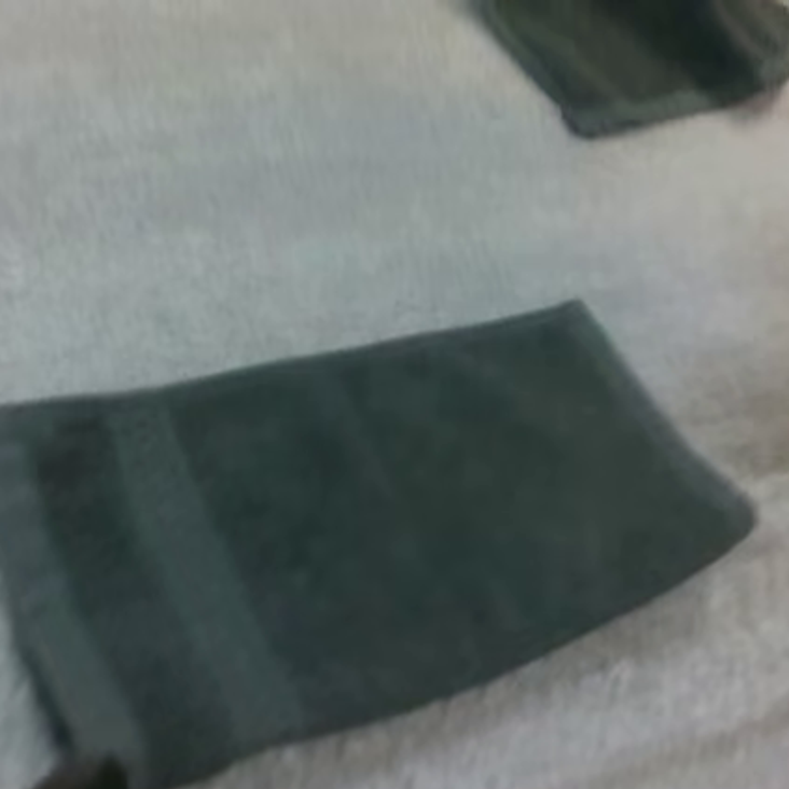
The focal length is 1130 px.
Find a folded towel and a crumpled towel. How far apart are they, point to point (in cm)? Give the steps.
Folded towel: pixel (342, 532), depth ~ 42.2 cm
Crumpled towel: pixel (648, 56), depth ~ 57.9 cm
Difference in the image plane ~ 27.3 cm
Depth difference = 57.9 - 42.2 = 15.7 cm
Straight-line distance = sqrt(difference in the image plane**2 + depth difference**2) = sqrt(27.3**2 + 15.7**2) = 31.5 cm
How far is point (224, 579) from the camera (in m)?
0.393
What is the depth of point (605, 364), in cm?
50.3
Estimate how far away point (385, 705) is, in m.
0.407
